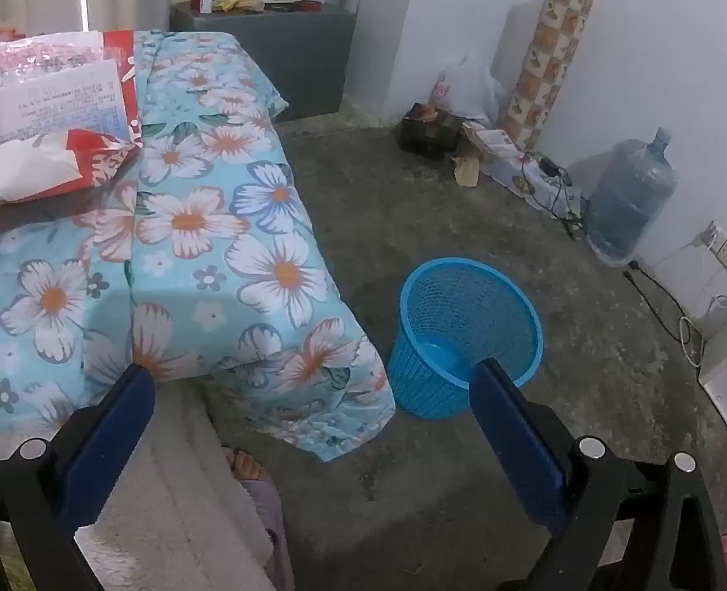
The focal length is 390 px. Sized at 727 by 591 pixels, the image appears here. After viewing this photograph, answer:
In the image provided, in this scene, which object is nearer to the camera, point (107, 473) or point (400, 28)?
point (107, 473)

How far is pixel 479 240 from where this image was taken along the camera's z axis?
106.6 cm

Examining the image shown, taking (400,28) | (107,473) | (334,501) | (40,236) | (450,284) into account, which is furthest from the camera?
(400,28)

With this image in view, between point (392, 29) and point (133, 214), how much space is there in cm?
129.1

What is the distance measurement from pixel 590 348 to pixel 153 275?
102.8cm

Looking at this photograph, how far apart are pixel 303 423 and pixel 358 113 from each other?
4.354 feet

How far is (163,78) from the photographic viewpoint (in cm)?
35.5

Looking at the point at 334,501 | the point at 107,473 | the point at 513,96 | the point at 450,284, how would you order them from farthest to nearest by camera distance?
1. the point at 513,96
2. the point at 450,284
3. the point at 334,501
4. the point at 107,473

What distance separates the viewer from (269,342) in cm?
20.8

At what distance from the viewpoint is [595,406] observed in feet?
2.622

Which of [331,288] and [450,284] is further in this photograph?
[450,284]

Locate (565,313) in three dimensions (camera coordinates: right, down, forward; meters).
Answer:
(0.549, 0.058, 0.965)

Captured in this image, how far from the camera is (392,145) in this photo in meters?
1.291

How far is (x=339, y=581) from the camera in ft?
1.633

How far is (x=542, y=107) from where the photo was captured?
122.5 cm

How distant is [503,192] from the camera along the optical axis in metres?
1.262

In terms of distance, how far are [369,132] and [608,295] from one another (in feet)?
3.236

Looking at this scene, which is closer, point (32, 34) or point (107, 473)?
point (107, 473)

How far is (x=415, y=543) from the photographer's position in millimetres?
561

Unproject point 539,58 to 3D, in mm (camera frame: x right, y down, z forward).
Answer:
(658, -802, 1100)

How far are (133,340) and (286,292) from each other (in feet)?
0.296

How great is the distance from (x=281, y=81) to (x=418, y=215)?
622 mm

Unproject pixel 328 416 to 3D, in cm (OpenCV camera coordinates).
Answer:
(-3.2, 12.0, 37.3)
